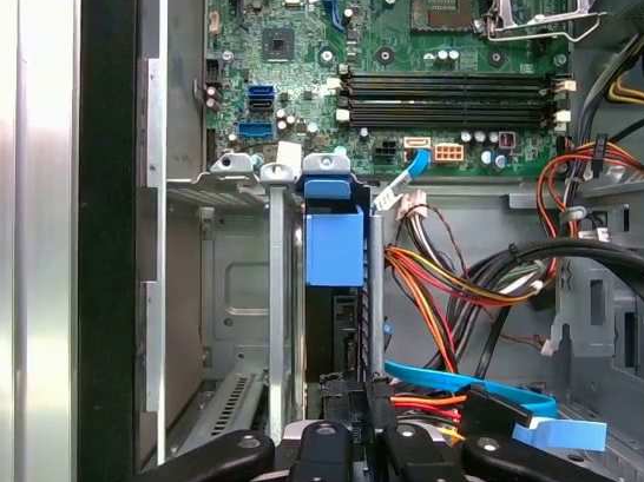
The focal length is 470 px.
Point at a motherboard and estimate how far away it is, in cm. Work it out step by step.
Position in the image: (349, 47)
Endpoints: (208, 58), (567, 58)
Size in pixels = 567 - 208 = 359 px
Physical size ≈ 24.4 cm
Distance = focal length · physical size / size in pixels = 470 · 24.4 / 359 = 31.9 cm
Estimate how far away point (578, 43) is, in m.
0.321
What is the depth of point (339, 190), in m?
0.168
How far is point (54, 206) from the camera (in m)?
0.330
